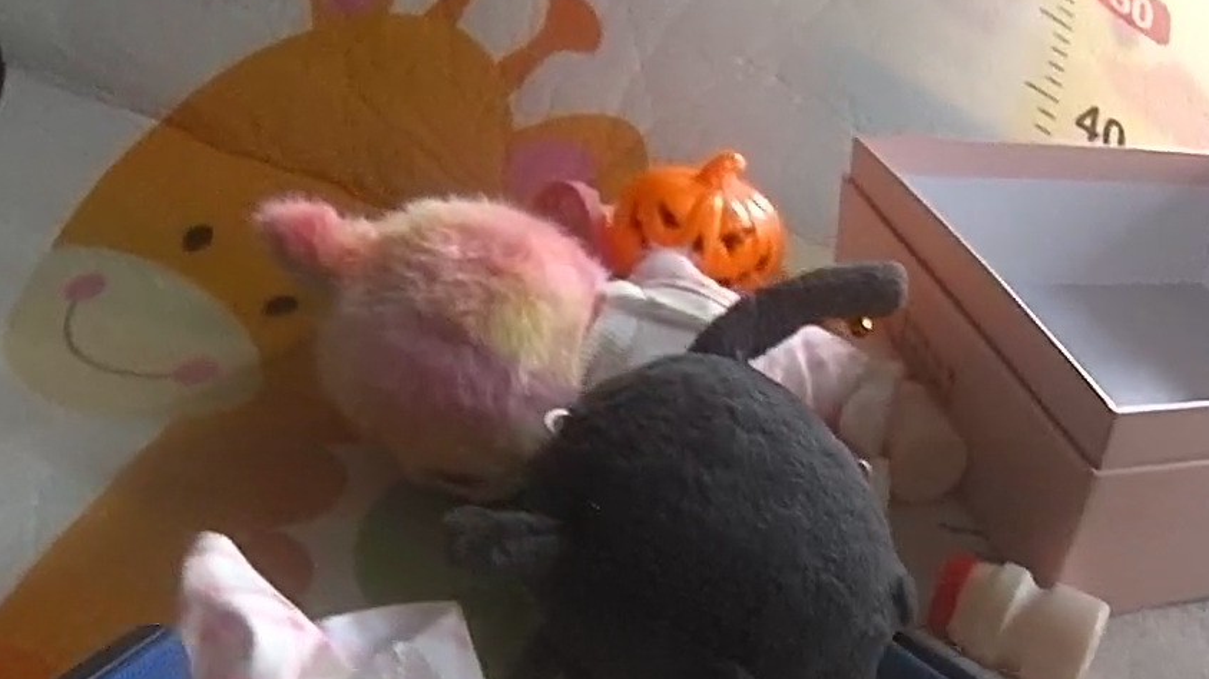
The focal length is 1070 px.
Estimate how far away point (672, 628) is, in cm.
19.4
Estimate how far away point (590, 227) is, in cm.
37.0
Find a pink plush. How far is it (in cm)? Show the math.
Position in the image: (457, 307)
Endpoints: (380, 443), (443, 197)
Size in the image = √((443 − 380)² + (443 − 197)²) = 254 px
Physical size ≈ 6.9 cm
Depth = focal length × physical size / size in the image = 1070 × 6.9 / 254 = 29.1 cm
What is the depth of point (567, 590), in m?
0.20
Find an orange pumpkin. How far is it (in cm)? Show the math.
Position in the image: (705, 209)
Endpoints: (612, 221), (782, 221)
Size in the image = 782 − 612 = 170 px
Physical size ≈ 5.8 cm
Depth = focal length × physical size / size in the image = 1070 × 5.8 / 170 = 36.5 cm
